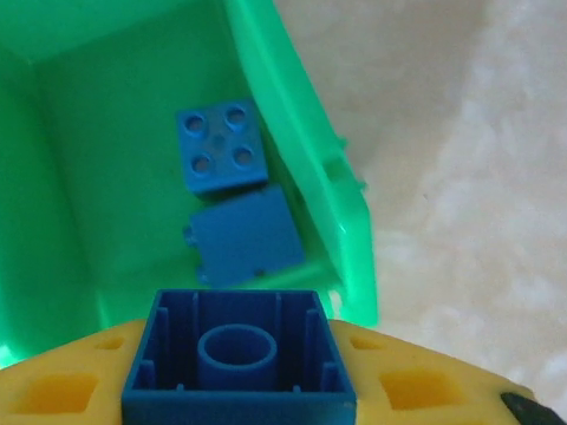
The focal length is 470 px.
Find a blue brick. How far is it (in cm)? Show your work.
Location: (245, 236)
Opposite edges: (200, 253), (293, 222)
Size in the image = √((293 - 200)² + (253 - 222)²) = 98 px
True size ≈ 3.8 cm
Depth = focal length × true size / size in the image = 470 × 3.8 / 98 = 18.2 cm
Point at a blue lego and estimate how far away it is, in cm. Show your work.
Location: (238, 368)
Opposite edges: (131, 369), (344, 369)
Size in the image = 344 - 131 = 213 px
True size ≈ 3.2 cm
Depth = focal length × true size / size in the image = 470 × 3.2 / 213 = 7.1 cm
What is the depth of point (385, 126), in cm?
21.8
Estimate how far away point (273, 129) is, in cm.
17.3
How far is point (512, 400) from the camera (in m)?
0.061
